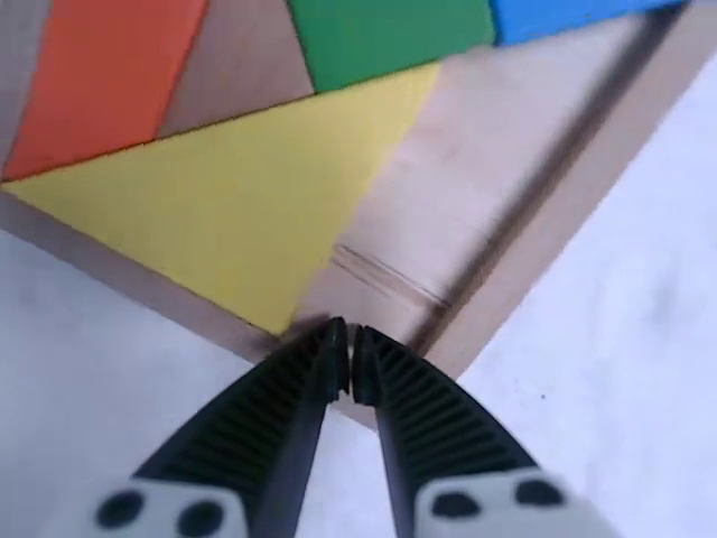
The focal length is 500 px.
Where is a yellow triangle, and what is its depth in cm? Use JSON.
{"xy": [235, 207], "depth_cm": 12.6}
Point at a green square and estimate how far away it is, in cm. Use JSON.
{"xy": [354, 39], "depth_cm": 11.2}
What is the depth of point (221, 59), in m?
0.117
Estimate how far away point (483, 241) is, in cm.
13.1
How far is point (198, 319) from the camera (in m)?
0.136
